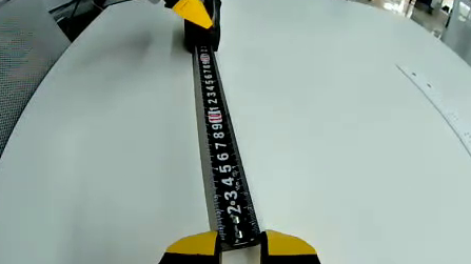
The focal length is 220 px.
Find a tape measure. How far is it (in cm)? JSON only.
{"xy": [226, 185], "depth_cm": 13.4}
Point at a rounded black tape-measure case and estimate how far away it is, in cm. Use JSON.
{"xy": [198, 35], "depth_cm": 25.8}
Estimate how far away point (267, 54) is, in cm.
28.0
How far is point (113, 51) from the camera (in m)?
0.277
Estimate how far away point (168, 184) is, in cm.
14.7
